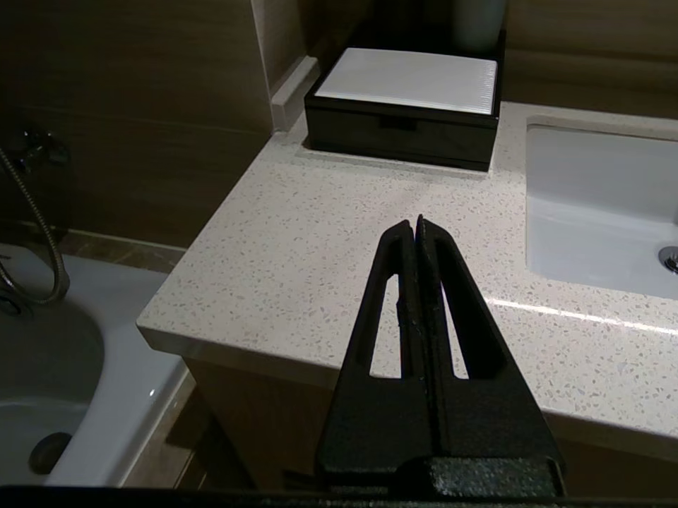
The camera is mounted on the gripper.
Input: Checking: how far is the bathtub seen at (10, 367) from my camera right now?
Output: 979mm.
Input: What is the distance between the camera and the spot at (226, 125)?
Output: 607mm.
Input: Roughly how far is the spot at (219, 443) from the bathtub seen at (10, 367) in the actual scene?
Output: 601mm.
